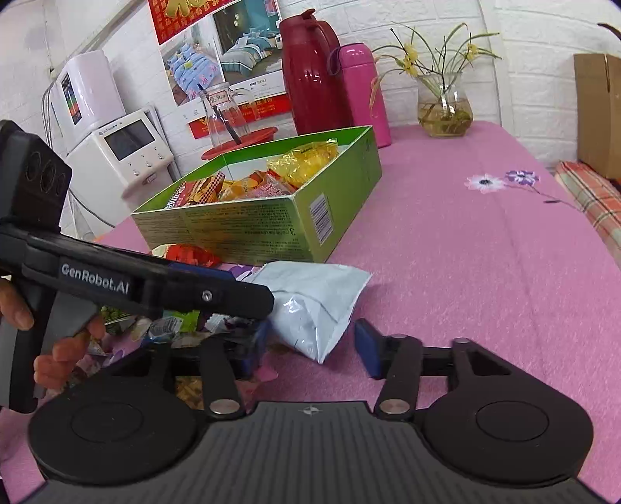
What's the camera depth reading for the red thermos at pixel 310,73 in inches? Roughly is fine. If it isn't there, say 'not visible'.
about 19 inches
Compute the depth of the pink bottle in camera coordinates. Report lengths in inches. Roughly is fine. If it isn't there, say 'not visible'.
about 17 inches
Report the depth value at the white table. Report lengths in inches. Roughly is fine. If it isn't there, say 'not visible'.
not visible
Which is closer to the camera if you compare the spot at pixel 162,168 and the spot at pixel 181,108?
the spot at pixel 181,108
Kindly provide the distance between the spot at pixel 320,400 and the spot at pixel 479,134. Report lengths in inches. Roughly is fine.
about 20 inches
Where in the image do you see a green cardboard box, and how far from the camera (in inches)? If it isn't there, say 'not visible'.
271,229, 9 inches
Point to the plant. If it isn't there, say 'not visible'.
443,109
